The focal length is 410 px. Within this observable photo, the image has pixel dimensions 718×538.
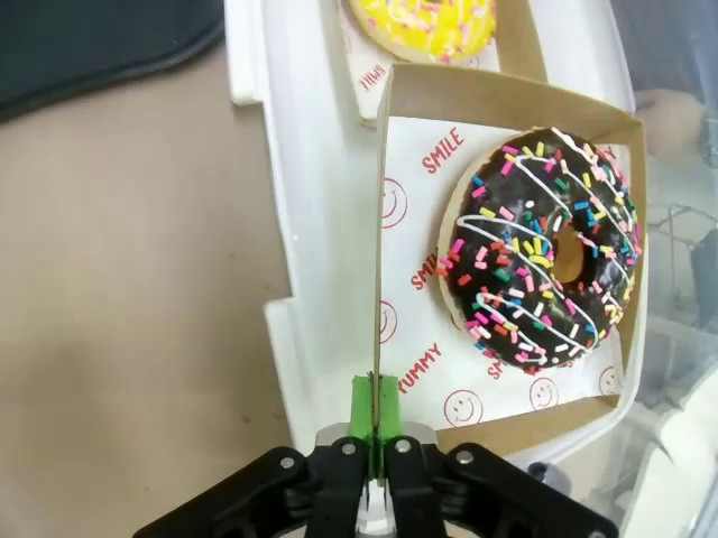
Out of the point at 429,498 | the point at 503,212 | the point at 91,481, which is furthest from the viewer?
the point at 91,481

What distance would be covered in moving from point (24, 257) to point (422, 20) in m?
0.260

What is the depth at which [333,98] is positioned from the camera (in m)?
0.207

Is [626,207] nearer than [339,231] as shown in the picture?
Yes

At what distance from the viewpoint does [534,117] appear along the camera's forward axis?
0.446ft

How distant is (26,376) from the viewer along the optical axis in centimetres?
18.2

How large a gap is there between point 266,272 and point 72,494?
8.36 inches

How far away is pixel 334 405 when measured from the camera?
9.08 inches

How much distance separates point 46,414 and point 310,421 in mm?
171

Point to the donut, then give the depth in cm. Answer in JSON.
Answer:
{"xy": [544, 250], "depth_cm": 12.2}

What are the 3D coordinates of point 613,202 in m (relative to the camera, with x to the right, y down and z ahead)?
(0.091, -0.027, 0.124)

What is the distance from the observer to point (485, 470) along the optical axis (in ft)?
0.293

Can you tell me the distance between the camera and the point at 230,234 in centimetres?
21.0

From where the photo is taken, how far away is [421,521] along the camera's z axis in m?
0.072

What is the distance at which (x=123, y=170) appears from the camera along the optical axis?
0.612 ft

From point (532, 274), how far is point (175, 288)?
0.177 m

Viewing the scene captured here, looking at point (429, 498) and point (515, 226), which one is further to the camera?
point (515, 226)

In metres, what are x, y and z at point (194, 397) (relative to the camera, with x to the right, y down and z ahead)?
(-0.097, 0.070, 0.217)
